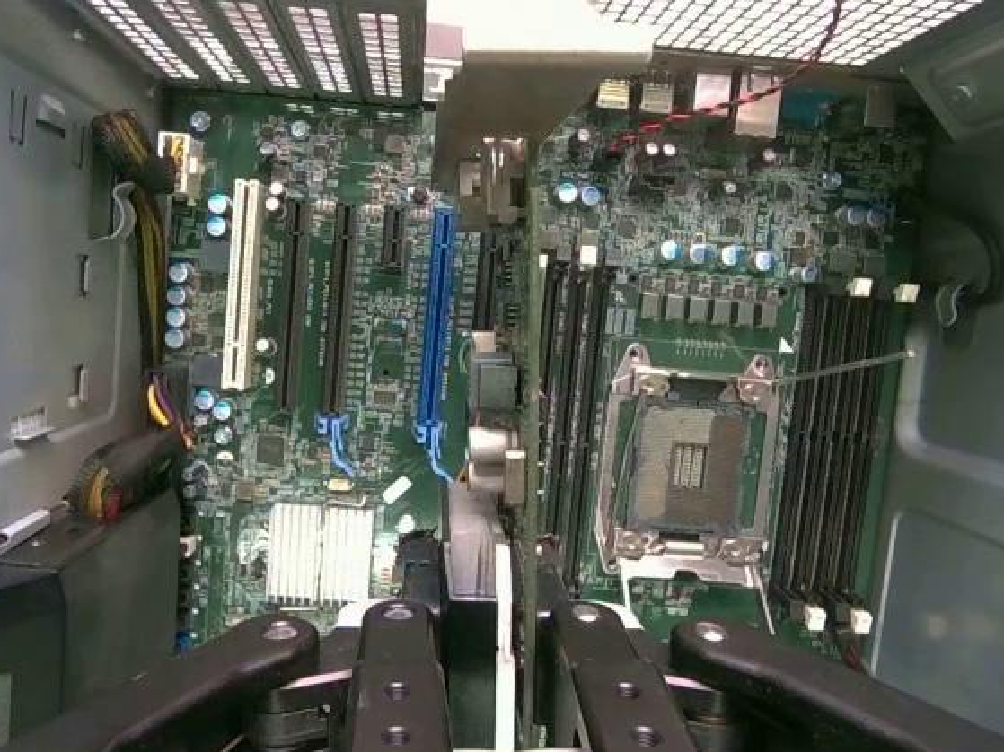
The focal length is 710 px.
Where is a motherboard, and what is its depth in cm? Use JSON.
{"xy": [715, 262], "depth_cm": 30.3}
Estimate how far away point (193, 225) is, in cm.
29.6
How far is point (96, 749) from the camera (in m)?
0.077
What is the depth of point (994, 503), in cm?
25.9
